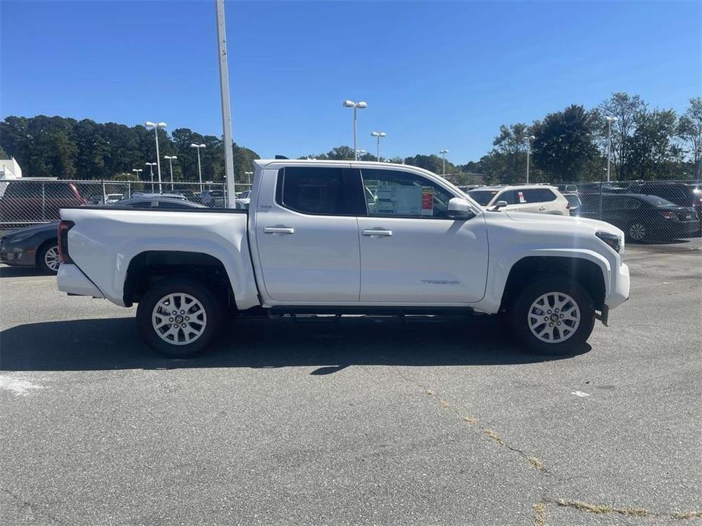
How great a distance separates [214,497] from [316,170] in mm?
3493

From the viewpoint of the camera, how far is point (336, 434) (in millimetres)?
3773

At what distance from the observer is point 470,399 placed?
14.5 feet

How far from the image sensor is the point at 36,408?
165 inches

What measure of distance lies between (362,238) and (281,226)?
84 centimetres

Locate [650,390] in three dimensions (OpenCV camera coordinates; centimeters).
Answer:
(266, 114, 464)

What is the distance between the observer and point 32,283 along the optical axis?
975cm

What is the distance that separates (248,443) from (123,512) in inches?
37.4

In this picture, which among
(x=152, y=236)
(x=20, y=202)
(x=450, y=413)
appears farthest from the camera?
(x=20, y=202)

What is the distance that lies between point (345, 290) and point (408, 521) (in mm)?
2820

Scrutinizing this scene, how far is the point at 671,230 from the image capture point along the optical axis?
1670 cm

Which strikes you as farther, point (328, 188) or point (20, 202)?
point (20, 202)

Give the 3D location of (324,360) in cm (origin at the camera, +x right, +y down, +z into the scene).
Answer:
(-28, 101, 541)

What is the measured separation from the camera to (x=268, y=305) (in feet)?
18.0

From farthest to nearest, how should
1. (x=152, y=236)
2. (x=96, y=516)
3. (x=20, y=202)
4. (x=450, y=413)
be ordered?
(x=20, y=202) > (x=152, y=236) > (x=450, y=413) > (x=96, y=516)

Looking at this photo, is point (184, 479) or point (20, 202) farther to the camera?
point (20, 202)

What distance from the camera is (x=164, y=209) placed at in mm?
5500

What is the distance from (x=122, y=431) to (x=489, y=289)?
363 centimetres

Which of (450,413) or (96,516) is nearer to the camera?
(96,516)

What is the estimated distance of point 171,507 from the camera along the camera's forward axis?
292 centimetres

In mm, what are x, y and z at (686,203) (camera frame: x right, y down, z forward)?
(11154, -1981, 17344)

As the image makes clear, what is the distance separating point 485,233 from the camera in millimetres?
5402

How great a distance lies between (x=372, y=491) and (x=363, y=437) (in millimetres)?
657
